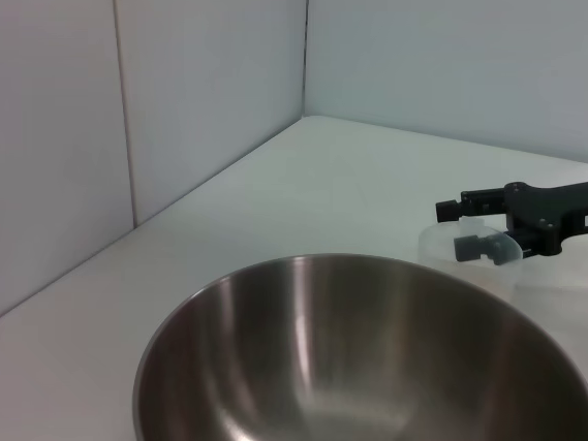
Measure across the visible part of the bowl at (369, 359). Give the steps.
Actual size: about 21.5 cm
Edges: (147, 347), (559, 347)
Apparent size = 559 - 147 = 412 px
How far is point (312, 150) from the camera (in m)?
0.816
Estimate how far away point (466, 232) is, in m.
0.487
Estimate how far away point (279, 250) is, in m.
0.592
